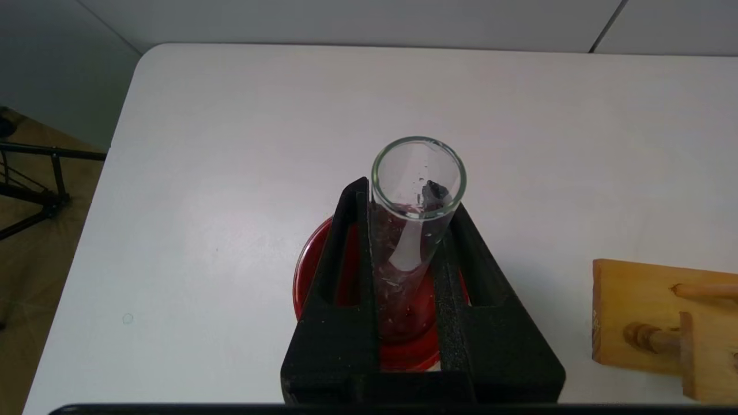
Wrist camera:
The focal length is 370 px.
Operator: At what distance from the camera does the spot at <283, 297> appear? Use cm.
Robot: Measured from the camera, the spot at <283, 297> is 27.2 cm away.
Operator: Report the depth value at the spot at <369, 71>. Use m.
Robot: From the lens, the spot at <369, 71> is about 0.310 m away.
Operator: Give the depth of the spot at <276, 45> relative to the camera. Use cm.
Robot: In this image, the depth of the spot at <276, 45> is roughly 33.2 cm.
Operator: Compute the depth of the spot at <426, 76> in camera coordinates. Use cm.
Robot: The camera sees the spot at <426, 76> at a depth of 30.1 cm.
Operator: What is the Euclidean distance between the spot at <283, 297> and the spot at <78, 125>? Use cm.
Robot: Straight-line distance, the spot at <283, 297> to the spot at <78, 125>: 65.0 cm.
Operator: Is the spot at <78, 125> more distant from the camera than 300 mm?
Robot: yes
